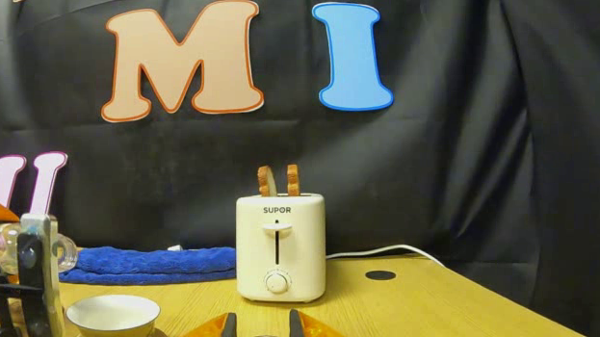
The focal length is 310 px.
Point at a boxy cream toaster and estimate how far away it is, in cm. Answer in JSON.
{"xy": [280, 220], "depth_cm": 41.0}
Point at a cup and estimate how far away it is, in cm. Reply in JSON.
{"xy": [114, 318], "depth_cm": 24.8}
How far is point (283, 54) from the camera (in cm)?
65.6
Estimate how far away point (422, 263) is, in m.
0.56
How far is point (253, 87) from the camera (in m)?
0.67
